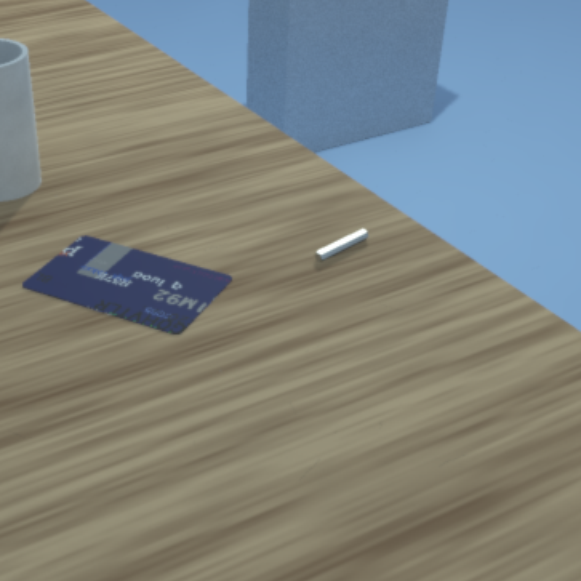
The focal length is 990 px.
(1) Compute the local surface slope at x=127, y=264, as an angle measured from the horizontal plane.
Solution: 0 deg
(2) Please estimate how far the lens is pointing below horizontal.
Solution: 33 deg
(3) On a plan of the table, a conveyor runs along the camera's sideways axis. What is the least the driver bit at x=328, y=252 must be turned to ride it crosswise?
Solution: 43 deg
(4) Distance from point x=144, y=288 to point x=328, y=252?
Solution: 93 mm
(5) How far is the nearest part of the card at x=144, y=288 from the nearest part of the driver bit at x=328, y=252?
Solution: 44 mm
